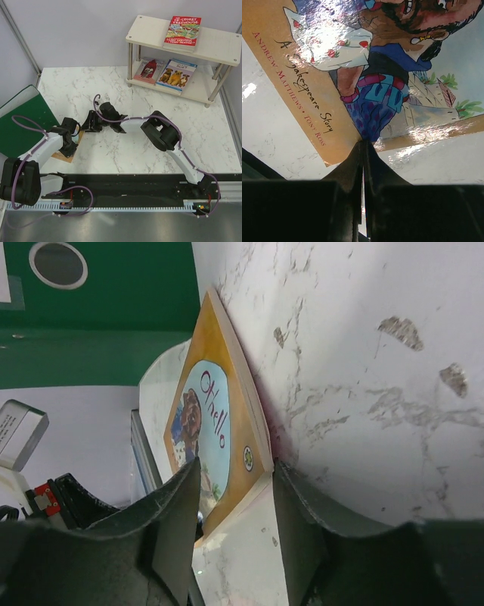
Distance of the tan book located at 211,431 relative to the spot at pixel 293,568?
About 0.126 m apart.
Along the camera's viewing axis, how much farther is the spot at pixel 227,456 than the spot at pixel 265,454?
My estimate is 0.036 m.
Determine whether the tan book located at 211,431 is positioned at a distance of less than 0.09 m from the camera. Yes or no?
No.
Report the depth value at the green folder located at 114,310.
It's 0.190 m away.
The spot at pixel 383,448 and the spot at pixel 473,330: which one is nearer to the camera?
The spot at pixel 473,330, by the look of it.
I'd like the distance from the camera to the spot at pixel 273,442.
That's 0.156 m.
